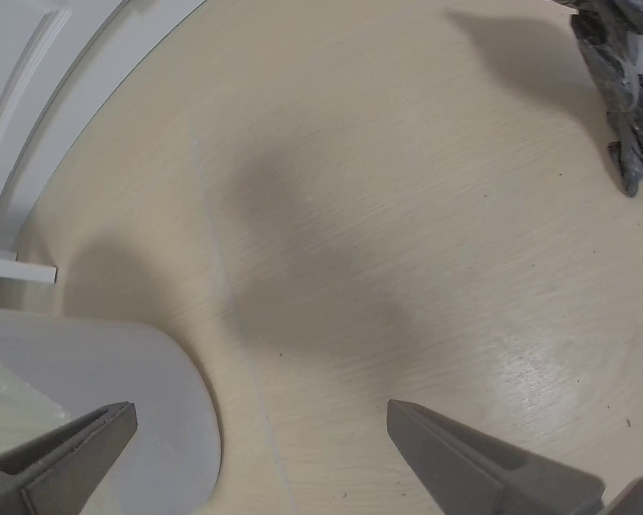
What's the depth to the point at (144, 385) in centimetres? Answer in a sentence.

The picture puts the point at (144, 385) at a depth of 13.2 centimeters.

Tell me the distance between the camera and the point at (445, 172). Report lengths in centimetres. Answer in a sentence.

The distance between the camera and the point at (445, 172) comes out to 15.7 centimeters.

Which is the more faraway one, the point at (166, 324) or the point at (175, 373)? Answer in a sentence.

Ranking the point at (166, 324) and the point at (175, 373) by depth, the farther comes out as the point at (166, 324).

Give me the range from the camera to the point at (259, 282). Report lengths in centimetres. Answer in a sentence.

The distance from the camera to the point at (259, 282) is 18.5 centimeters.

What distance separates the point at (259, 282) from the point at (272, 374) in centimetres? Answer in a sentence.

Between the point at (259, 282) and the point at (272, 374), the distance is 6.2 centimeters.

